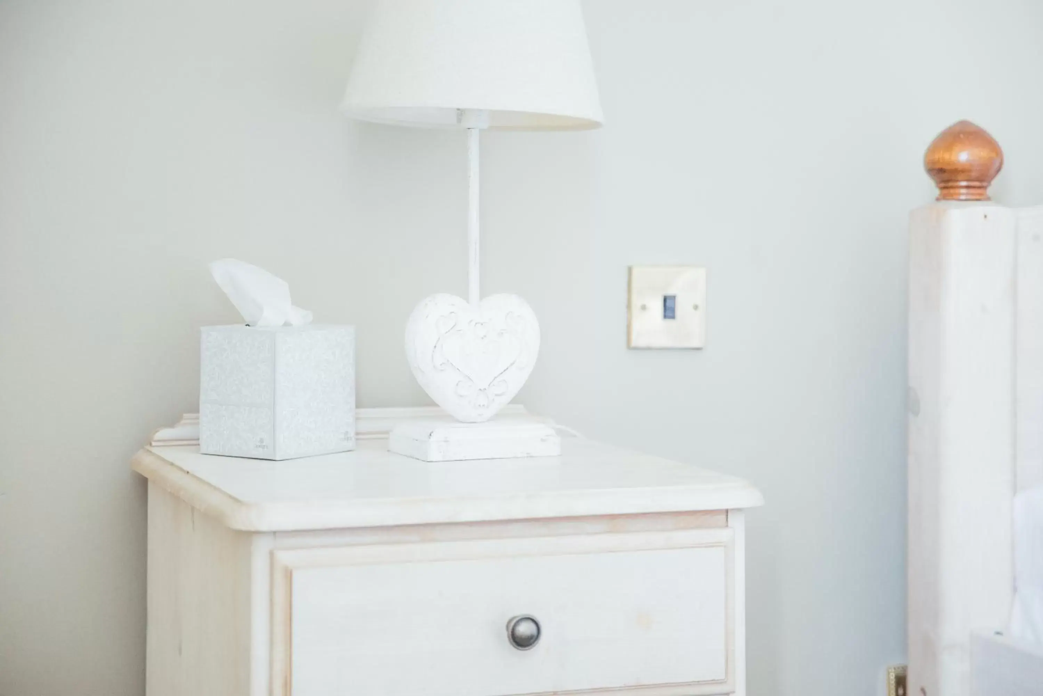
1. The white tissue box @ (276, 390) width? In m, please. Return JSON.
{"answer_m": 0.12}
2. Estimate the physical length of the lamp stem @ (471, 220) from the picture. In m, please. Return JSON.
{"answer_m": 0.17}
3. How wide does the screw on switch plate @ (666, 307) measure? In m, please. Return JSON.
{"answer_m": 0.09}
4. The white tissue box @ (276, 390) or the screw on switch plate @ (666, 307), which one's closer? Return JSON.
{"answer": "white tissue box"}
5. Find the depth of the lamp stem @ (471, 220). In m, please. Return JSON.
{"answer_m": 1.61}
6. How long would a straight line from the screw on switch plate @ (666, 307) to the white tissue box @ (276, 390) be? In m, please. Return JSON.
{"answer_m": 0.52}
